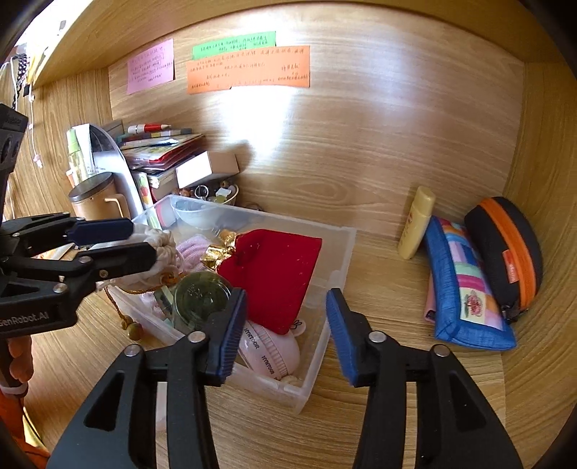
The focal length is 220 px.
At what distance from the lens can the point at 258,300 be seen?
148mm

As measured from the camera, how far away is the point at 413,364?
6.4 cm

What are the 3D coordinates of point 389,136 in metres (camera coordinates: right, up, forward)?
(0.139, 0.137, 0.250)

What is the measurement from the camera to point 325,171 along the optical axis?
1.021ft

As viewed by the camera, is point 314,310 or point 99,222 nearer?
point 99,222

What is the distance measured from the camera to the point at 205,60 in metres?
0.250

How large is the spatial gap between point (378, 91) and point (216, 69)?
239 mm

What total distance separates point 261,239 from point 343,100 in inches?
8.45

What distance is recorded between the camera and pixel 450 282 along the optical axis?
17.6 centimetres

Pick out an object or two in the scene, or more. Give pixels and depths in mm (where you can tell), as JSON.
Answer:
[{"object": "dark glass jar", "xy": [198, 298]}, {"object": "yellow tube", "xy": [417, 227], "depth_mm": 255}, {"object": "red velvet pouch", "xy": [278, 274], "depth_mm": 157}, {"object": "pink round case", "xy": [274, 353], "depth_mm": 131}, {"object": "clear plastic bin", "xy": [339, 253]}, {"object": "white drawstring bag", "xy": [158, 245]}]

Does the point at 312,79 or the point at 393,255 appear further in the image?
the point at 393,255

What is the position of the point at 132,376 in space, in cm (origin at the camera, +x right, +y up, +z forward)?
(-5.1, -4.6, 5.1)

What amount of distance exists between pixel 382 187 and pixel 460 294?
18.7 centimetres

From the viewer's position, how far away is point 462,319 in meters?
0.146

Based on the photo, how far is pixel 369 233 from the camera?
1.115 feet

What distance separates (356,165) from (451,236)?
0.530 feet

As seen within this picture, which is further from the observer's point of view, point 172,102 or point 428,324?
point 172,102

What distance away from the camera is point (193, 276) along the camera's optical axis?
0.131m
